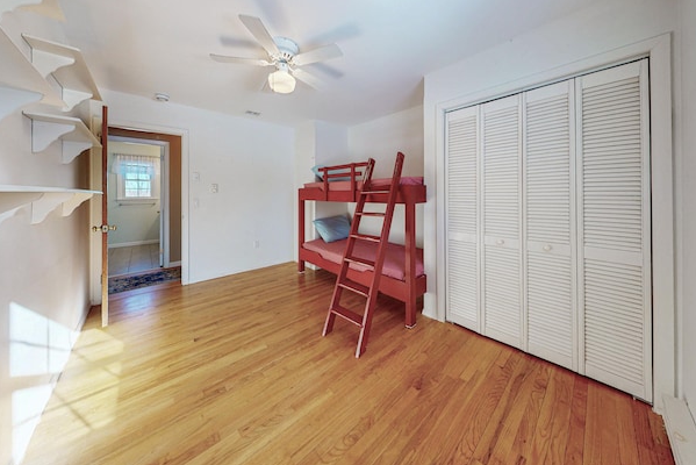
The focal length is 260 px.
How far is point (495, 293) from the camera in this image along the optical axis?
2159 millimetres

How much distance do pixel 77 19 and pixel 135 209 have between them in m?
5.29

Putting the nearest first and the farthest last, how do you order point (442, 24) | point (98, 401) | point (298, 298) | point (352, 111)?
point (98, 401)
point (442, 24)
point (298, 298)
point (352, 111)

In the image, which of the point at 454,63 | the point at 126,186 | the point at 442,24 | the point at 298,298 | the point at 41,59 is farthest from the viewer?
the point at 126,186

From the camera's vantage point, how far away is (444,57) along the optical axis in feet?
7.34

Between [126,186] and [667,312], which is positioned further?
[126,186]

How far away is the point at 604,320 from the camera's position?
1.65 metres

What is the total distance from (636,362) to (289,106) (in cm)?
392

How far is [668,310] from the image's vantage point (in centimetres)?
142

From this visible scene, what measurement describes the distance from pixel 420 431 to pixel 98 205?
3.66m

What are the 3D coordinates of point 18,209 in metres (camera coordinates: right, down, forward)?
(-1.07, -0.07, 0.84)

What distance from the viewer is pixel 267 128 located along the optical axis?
418 cm

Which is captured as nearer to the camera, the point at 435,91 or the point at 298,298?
the point at 435,91

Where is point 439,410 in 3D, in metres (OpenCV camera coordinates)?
(0.52, 1.01, 1.47)

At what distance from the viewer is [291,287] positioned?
340cm

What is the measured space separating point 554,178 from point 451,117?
99 cm

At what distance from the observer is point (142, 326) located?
93.4 inches

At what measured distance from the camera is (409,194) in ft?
7.77

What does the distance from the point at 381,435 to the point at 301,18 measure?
8.35 feet

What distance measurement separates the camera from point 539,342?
75.5 inches

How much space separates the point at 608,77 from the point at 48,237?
142 inches

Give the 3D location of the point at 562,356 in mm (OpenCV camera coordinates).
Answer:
(1490, 862, 1811)
